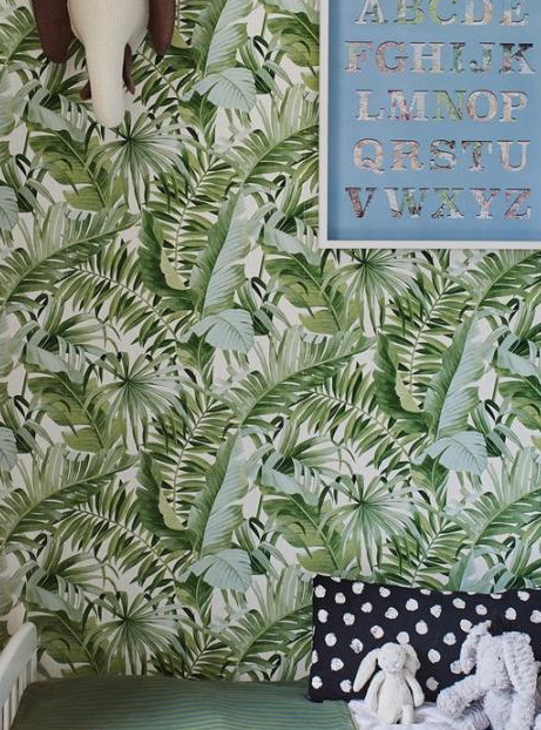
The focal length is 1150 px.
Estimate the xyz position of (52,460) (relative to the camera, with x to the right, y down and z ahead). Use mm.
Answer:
(-520, 228, 2720)

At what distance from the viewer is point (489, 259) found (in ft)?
9.01

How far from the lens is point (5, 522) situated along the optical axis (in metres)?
2.72

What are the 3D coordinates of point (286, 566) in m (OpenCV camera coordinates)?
(0.04, 0.48, 2.76)

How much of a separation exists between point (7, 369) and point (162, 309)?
393mm

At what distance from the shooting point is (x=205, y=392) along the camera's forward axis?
2.73 metres

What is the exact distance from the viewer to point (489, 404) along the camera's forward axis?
2770 millimetres

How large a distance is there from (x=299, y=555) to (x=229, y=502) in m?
0.21

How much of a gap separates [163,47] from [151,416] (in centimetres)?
85

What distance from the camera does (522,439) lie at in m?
2.78

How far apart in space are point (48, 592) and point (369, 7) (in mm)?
1570

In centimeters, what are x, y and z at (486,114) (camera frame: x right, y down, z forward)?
(50, -59, 272)

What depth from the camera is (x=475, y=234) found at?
273cm

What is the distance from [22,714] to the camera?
2.46m

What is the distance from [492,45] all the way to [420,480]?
1037 mm

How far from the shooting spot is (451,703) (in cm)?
246

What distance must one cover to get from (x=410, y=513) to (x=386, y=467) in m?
0.12

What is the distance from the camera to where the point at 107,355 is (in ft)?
8.92
